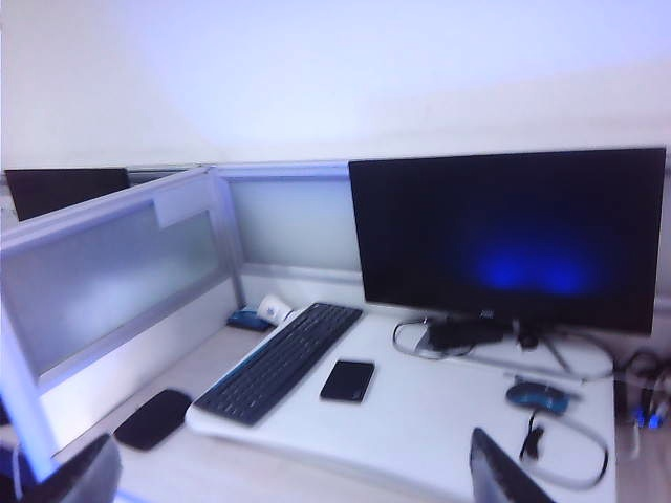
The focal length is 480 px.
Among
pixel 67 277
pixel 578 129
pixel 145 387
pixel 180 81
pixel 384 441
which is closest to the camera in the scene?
pixel 384 441

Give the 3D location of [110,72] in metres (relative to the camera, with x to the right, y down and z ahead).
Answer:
(-0.652, -0.500, 1.354)

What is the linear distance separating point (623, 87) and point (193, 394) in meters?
1.03

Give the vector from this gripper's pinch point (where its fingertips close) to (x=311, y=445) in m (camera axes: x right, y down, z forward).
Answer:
(-0.040, 0.287, 0.694)

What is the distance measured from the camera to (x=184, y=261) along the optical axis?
48.24 inches

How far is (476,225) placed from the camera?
88.0 cm

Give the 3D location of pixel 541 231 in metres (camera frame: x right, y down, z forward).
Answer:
(0.345, -0.032, 0.824)

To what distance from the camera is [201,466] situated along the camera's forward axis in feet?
2.81

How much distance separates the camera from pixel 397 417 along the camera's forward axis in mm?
828

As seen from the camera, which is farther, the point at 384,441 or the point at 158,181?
the point at 158,181

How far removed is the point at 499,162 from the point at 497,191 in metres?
0.05

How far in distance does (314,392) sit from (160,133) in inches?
34.56

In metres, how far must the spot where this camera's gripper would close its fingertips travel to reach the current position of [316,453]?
0.75

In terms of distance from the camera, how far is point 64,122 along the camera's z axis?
1.52 meters

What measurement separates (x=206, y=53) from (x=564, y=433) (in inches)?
44.38

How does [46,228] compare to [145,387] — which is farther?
[145,387]

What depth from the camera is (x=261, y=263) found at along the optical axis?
1326 millimetres

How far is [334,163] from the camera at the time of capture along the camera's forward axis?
3.545 feet

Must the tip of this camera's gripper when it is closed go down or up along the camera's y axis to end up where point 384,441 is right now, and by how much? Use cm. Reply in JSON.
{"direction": "down", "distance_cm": 27.5}

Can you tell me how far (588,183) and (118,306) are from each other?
0.97 meters

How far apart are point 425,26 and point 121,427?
3.260 ft

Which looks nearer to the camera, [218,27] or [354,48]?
[354,48]

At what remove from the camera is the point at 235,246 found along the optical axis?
132.5cm

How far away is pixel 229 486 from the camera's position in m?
0.81

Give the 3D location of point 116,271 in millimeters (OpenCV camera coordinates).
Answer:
(-495, 49, 1055)

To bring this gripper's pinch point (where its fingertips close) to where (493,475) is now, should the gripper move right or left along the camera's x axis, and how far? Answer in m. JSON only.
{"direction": "right", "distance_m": 0.036}

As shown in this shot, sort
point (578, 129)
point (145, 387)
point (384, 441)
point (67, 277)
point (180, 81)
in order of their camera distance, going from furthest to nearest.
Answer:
point (180, 81), point (145, 387), point (67, 277), point (578, 129), point (384, 441)
